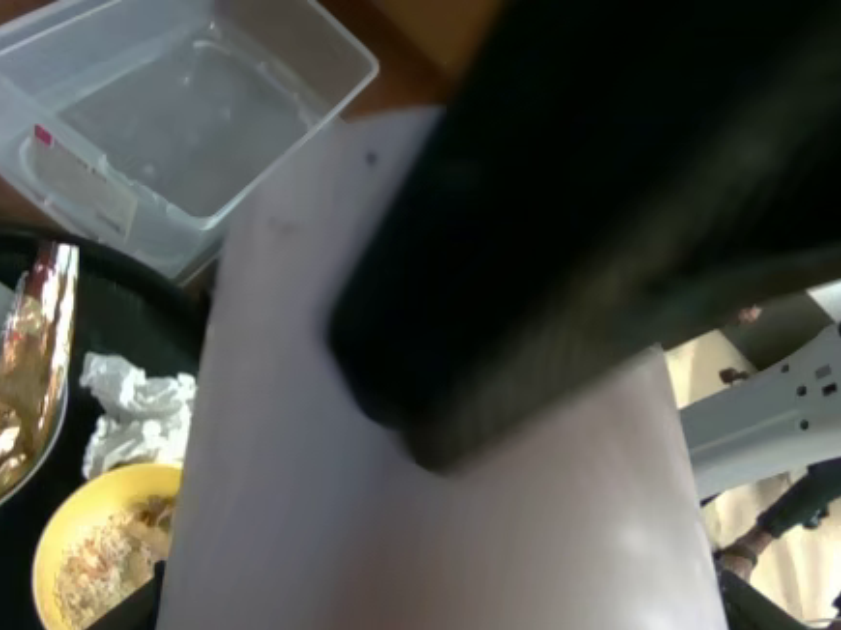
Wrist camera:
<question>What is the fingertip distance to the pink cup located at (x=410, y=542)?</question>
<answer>34 mm</answer>
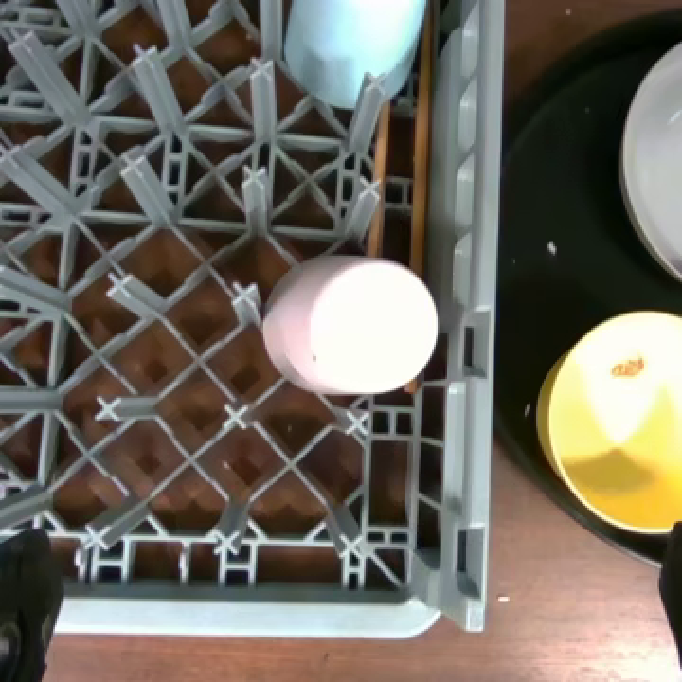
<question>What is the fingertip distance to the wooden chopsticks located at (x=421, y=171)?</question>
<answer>297 mm</answer>
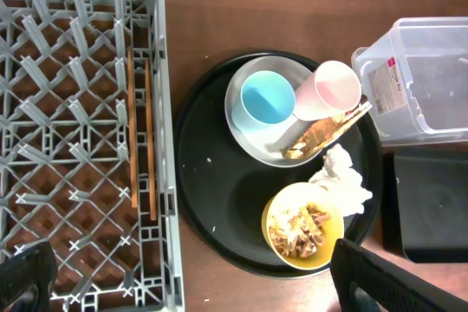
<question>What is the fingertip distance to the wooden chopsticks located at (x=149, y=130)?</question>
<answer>325 mm</answer>
